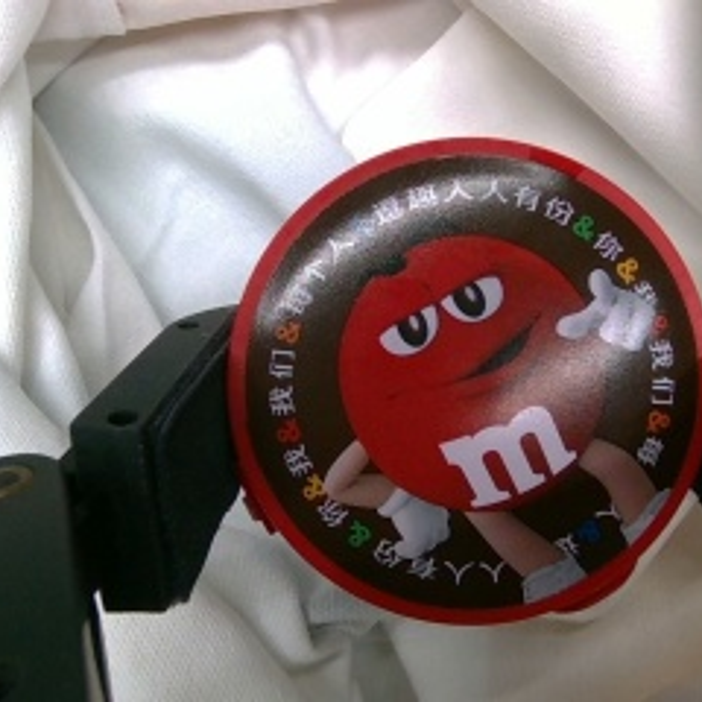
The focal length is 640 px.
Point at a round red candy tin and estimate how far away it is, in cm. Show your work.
Location: (472, 346)
Edges: (470, 141), (470, 621)
Apparent size = 621 − 141 = 480 px
Real size ≈ 5.8 cm
Distance from the camera = focal length × real size / apparent size = 640 × 5.8 / 480 = 7.7 cm
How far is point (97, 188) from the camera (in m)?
0.186
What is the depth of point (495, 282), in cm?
7.5
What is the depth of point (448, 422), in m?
0.075
